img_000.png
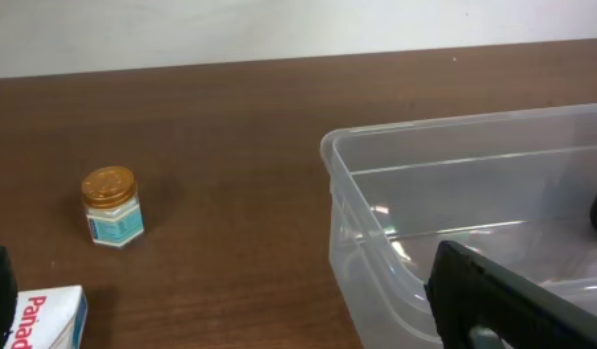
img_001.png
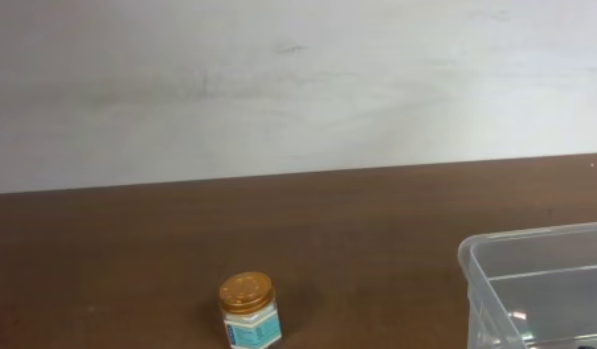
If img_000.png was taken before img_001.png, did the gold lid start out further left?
yes
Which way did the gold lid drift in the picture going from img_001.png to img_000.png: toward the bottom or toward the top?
toward the top
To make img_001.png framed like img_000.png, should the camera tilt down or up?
down
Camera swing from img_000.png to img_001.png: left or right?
left
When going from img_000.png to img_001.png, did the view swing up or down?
up
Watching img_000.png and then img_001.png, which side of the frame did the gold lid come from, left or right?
left
